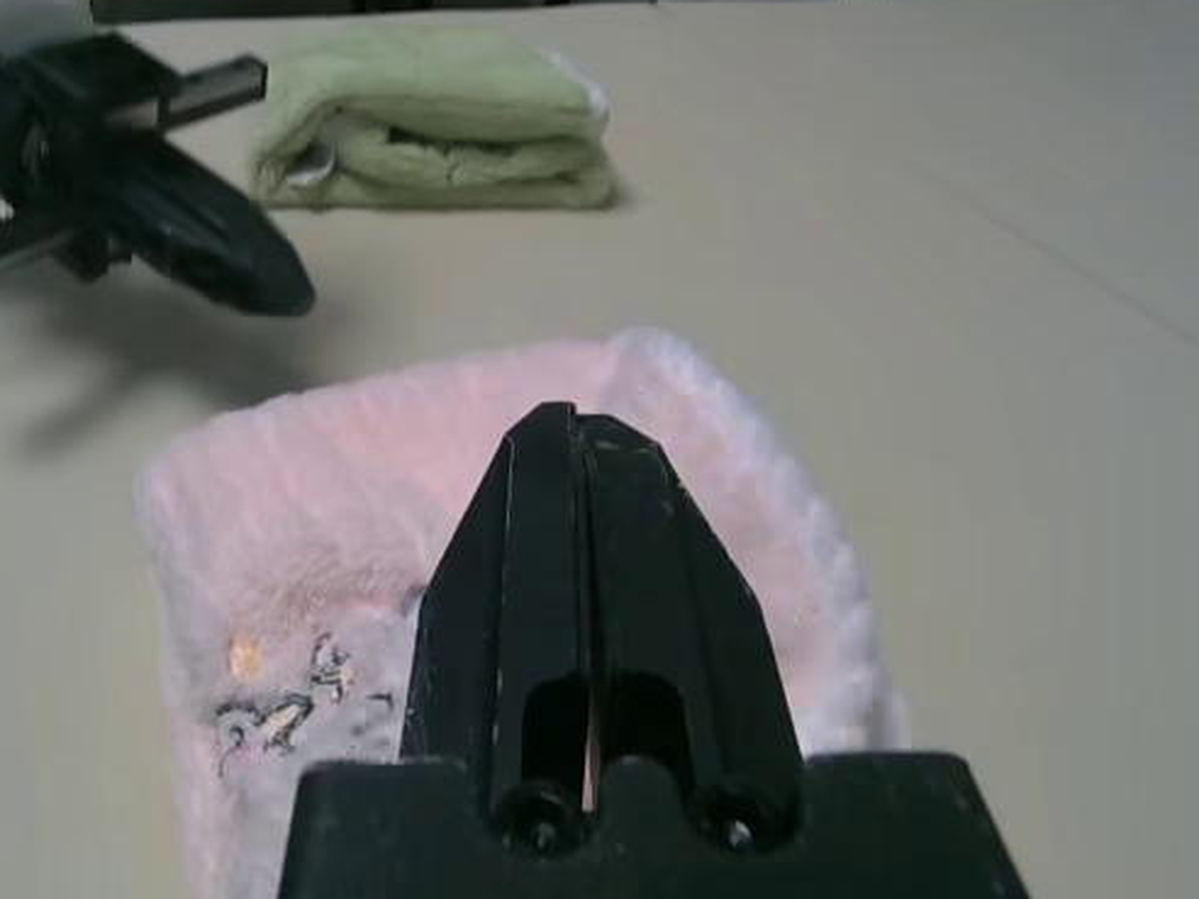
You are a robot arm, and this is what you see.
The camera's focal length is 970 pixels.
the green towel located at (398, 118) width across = 15.4 centimeters
